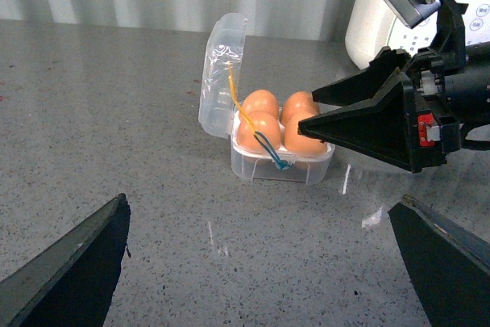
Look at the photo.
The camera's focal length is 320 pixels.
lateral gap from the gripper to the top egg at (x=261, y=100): right 2 centimeters
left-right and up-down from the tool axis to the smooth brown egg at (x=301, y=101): right 6 centimeters; down 6 centimeters
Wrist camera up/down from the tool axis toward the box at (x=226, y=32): up
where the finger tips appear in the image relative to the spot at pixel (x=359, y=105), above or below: below
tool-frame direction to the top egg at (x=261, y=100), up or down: down
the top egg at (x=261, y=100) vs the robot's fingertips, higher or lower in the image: higher
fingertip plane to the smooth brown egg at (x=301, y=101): 22 centimeters
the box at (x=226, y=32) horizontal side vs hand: left
